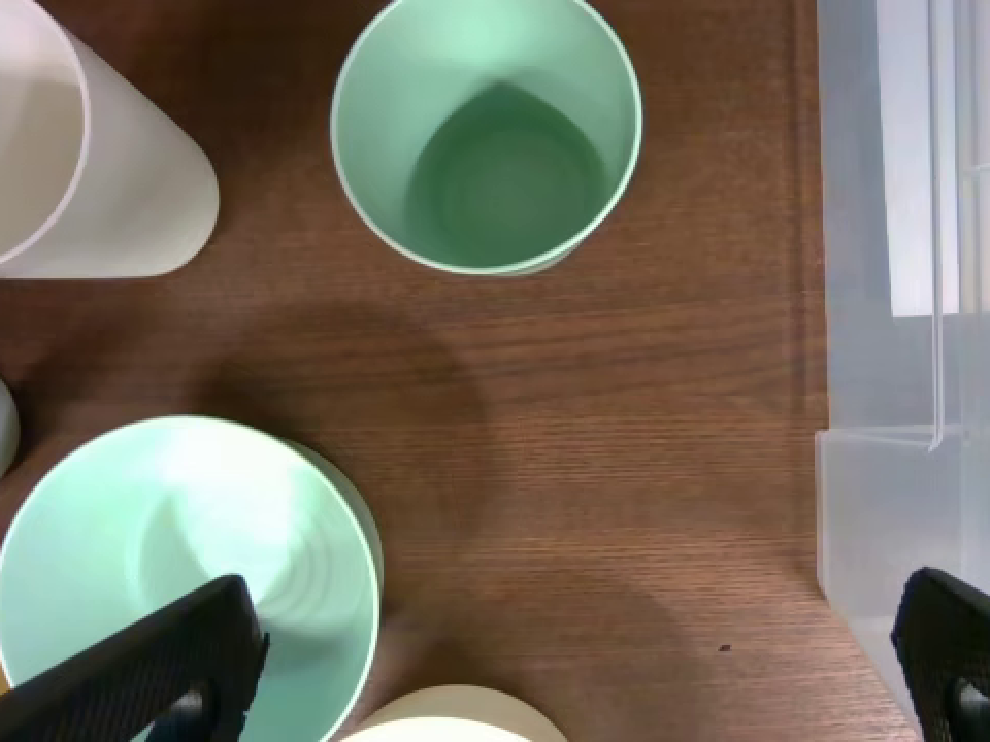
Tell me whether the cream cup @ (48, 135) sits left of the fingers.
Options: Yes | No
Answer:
Yes
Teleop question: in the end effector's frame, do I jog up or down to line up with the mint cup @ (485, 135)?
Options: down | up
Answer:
up
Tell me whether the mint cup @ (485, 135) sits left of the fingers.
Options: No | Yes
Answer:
Yes
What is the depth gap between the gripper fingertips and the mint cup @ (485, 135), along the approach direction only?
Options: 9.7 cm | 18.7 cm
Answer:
18.7 cm
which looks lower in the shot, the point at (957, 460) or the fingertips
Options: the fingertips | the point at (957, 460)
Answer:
the fingertips
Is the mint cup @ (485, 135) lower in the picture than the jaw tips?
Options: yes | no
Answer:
no
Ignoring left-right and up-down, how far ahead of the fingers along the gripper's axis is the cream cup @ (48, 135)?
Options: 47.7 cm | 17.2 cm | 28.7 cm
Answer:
17.2 cm
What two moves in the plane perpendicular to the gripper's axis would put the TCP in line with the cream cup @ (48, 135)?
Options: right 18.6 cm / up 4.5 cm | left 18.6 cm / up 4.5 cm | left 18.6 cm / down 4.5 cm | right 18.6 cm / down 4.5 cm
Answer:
left 18.6 cm / up 4.5 cm
